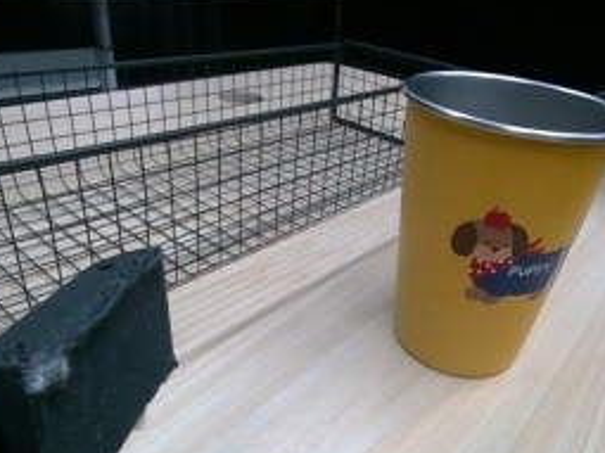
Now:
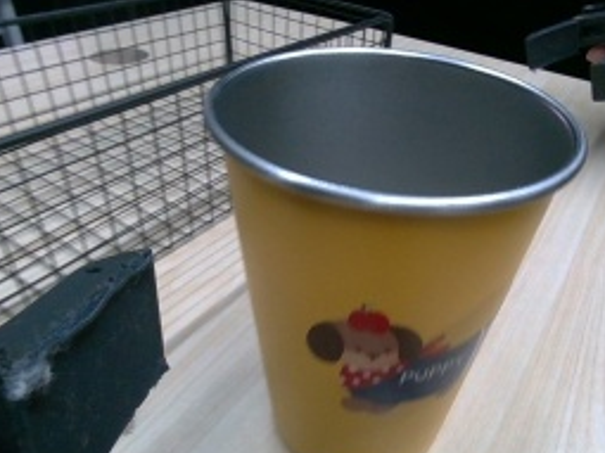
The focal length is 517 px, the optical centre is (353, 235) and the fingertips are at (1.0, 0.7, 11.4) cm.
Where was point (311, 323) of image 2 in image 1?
[457, 224]
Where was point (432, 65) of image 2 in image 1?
[531, 88]
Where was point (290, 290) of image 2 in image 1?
[446, 199]
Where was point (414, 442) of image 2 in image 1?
[504, 346]
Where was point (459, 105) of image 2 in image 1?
[546, 114]
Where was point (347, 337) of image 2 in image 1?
[481, 233]
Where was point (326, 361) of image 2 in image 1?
[461, 256]
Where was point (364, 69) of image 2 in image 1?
[485, 87]
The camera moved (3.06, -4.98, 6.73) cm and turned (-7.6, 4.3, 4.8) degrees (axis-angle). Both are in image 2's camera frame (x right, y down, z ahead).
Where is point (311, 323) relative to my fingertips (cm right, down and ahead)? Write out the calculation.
Same point in image 1: (457, 224)
Lens distortion: small
Corrected for the turn = (457, 224) rotated by (7.6, -4.3, -4.8) degrees = (414, 148)
Shift in y = 148 - 323 = -175 px
Pixels from centre = 148 - 235 = -87 px
Depth = (focal length × move down - pixels from centre × move ahead) / shift = (517 × (-4.98) - (-87) × 6.73) / (-175) = (-2574.66 - (-585.51)) / (-175) = -1989.15 / (-175) = 11.4 cm
Right of the camera = (x - centre x) × depth / focal length = (311 - 353) × 11.4 / 517 = -0.9 cm
Down from the camera = (y - centre y) × depth / focal length = (323 - 235) × 11.4 / 517 = 1.9 cm
From the fingertips = (right, down, depth) - fingertips = (-0.9, 1.9, 11.4) - (1.0, 0.7, 11.4) = (-1.9, 1.2, 0.0) cm
Would closing now pinch that exact spot? maybe
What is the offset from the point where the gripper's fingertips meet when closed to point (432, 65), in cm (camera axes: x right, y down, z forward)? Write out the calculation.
Same point in image 1: (531, 88)
Lens distortion: small
Corrected for the turn = (531, 88) rotated by (7.6, -4.3, -4.8) degrees = (480, 1)
Shift in y = 1 - 65 = -64 px
Pixels from centre = 1 - 235 = -234 px
Depth = (focal length × move down - pixels from centre × move ahead) / shift = (517 × (-4.98) - (-234) × 6.73) / (-64) = (-2574.66 - (-1574.82)) / (-64) = -999.84 / (-64) = 15.6 cm
Right of the camera = (x - centre x) × depth / focal length = (432 - 353) × 15.6 / 517 = 2.4 cm
Down from the camera = (y - centre y) × depth / focal length = (65 - 235) × 15.6 / 517 = -5.1 cm
From the fingertips = (right, down, depth) - fingertips = (2.4, -5.1, 15.6) - (1.0, 0.7, 11.4) = (1.4, -5.8, 4.2) cm
Would closing now pinch that exact spot? no
